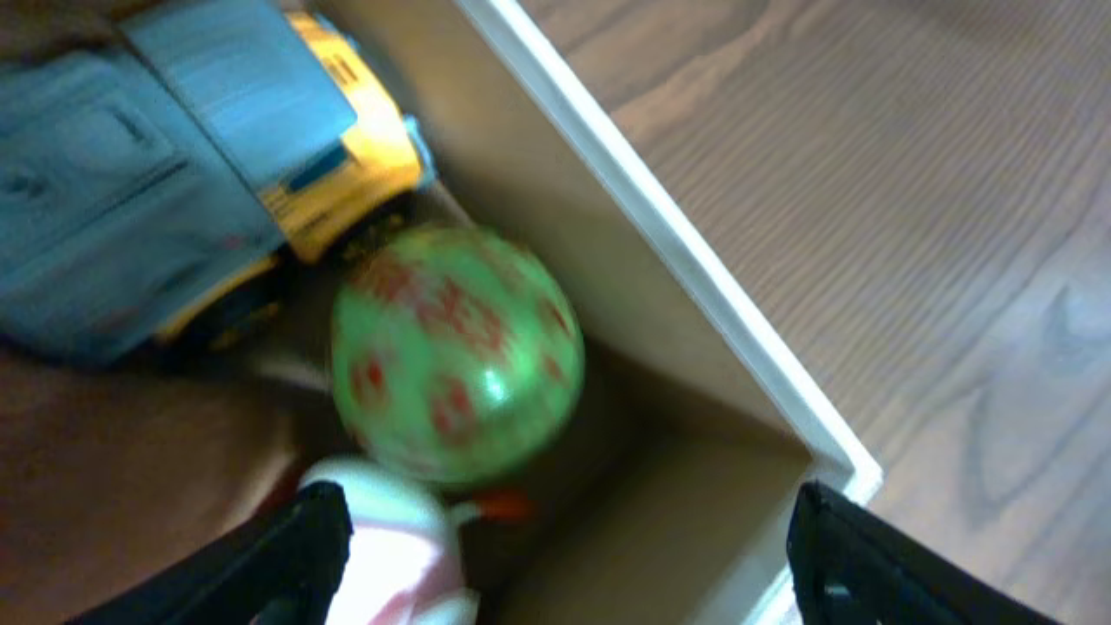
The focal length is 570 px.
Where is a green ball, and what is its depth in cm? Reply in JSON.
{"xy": [457, 337], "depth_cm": 12.3}
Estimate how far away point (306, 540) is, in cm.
8.3
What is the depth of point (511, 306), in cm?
12.9
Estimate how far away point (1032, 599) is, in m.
0.251
